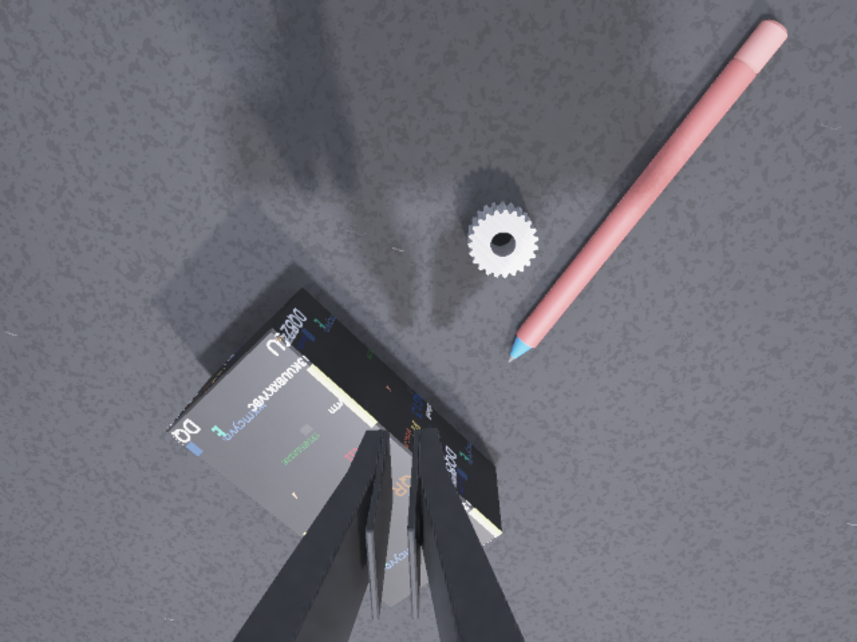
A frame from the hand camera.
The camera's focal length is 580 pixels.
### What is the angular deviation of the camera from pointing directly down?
23°.

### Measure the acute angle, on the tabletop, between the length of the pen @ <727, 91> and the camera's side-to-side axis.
57°.

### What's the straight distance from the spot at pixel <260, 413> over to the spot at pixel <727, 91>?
173 mm.

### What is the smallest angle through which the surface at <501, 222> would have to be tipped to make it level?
1°.

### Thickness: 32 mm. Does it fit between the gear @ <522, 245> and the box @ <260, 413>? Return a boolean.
True

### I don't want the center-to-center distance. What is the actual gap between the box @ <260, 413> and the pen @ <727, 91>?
36 mm.

